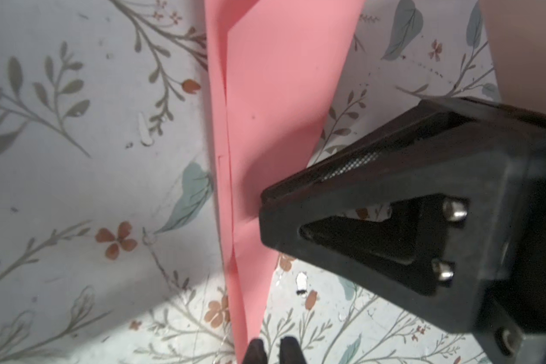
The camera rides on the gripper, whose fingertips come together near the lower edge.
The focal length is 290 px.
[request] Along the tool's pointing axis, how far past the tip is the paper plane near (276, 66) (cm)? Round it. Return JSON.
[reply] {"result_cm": 6}
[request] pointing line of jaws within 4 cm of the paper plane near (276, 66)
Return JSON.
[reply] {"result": false}
